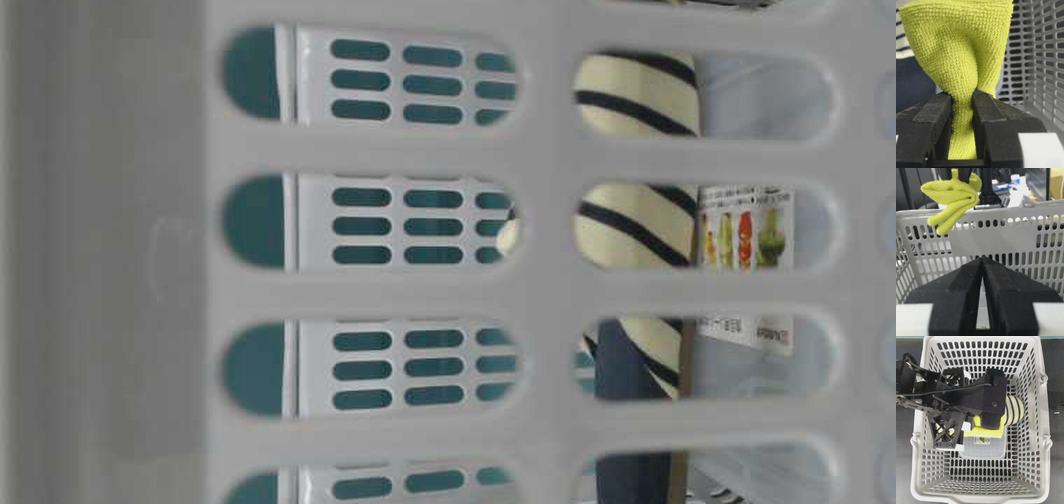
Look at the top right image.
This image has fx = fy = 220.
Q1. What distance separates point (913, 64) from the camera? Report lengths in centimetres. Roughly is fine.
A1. 30 centimetres

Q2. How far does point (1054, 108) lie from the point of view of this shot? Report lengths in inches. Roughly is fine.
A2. 14 inches

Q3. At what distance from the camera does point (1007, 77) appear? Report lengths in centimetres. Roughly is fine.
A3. 45 centimetres

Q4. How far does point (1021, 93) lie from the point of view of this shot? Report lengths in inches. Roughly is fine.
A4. 18 inches

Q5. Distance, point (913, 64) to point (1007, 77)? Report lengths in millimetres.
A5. 208 millimetres

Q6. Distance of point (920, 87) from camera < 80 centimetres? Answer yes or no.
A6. Yes

